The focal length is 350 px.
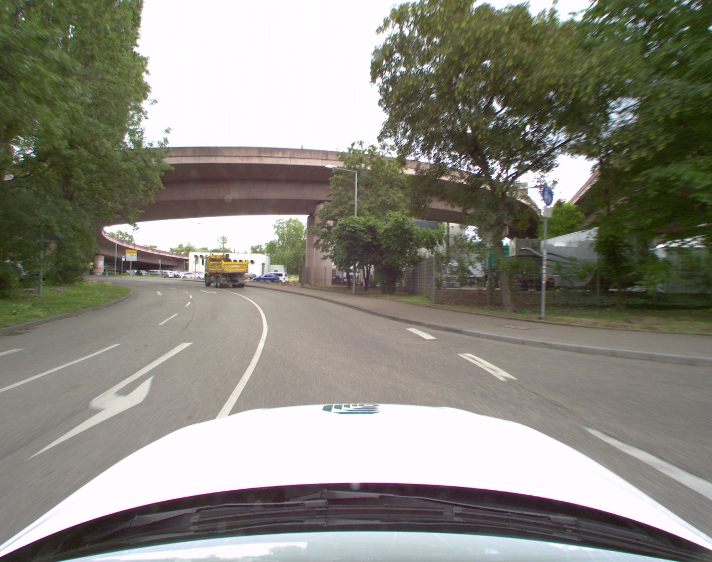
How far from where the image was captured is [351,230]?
1987cm

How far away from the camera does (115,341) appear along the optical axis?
8232mm

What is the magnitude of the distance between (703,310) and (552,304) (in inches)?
206

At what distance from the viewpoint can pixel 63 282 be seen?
69.4 feet

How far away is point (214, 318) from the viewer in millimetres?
12183

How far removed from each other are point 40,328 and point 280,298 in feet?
40.4

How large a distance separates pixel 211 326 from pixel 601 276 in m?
18.9

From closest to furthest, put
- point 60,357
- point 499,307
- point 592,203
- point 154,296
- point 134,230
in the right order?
point 60,357, point 592,203, point 499,307, point 134,230, point 154,296

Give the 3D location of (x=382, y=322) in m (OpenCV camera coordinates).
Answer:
(0.80, 1.27, 10.93)

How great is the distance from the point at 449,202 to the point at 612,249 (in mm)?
7386

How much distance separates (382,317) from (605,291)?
524 inches

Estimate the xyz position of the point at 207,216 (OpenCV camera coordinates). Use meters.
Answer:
(-17.92, -7.75, 40.86)

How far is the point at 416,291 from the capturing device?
22981mm

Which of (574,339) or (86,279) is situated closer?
(574,339)

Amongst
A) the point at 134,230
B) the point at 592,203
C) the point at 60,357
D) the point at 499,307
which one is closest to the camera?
the point at 60,357

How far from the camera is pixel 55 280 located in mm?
20874

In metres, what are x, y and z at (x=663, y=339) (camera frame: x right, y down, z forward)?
(6.26, 1.18, 7.28)

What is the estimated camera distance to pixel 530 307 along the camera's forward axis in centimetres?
1600

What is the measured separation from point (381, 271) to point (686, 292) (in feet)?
52.9

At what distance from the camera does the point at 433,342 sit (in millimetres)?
7663

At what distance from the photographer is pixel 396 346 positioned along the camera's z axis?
7.22m

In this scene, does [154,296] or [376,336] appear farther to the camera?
[154,296]
